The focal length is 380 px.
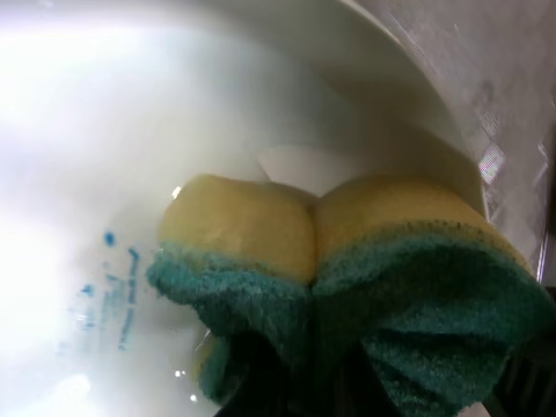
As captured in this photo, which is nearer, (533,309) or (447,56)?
(533,309)

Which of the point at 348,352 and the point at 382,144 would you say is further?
the point at 382,144

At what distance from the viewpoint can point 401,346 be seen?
9.0 centimetres

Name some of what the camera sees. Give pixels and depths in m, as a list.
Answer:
- yellow-green sponge (335, 277): 0.080 m

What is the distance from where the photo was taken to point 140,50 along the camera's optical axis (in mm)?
78

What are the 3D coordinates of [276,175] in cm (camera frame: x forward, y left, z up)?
(9.7, 0.0, 0.8)

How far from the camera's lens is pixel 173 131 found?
8.6 cm

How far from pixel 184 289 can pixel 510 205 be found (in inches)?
4.99

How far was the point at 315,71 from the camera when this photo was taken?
92 mm

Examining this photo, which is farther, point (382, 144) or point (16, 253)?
point (382, 144)

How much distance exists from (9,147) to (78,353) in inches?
1.95

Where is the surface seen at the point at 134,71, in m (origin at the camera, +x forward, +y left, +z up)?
(0.079, 0.029, 0.028)

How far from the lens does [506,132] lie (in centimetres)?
12.8

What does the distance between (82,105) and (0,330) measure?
0.051m

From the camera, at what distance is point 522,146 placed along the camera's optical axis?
134 millimetres

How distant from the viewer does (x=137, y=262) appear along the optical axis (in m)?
0.091

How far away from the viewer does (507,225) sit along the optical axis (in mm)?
143
